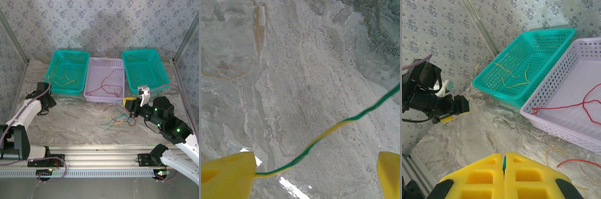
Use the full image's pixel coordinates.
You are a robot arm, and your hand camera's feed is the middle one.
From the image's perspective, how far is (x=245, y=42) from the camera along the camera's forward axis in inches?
6.59

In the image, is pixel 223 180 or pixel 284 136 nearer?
pixel 223 180

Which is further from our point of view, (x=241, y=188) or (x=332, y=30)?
(x=332, y=30)

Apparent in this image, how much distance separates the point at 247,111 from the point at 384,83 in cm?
14.2

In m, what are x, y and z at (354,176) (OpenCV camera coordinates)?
(0.056, 0.080, 0.164)

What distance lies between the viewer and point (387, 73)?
0.16m

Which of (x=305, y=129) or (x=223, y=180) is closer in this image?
(x=223, y=180)

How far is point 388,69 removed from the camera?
0.16 m

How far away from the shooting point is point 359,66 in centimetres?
16.1

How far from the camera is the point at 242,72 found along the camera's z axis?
168 mm

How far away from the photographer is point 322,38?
162 millimetres

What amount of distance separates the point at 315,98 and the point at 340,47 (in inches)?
2.24

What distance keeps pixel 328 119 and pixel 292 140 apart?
0.139 feet

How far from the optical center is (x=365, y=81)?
0.16 m

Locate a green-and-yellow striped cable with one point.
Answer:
(361, 116)

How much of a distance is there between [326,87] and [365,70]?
4.4 cm

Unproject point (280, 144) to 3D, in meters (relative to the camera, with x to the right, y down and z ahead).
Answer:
(-0.020, 0.045, 0.168)

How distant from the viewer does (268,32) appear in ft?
0.54
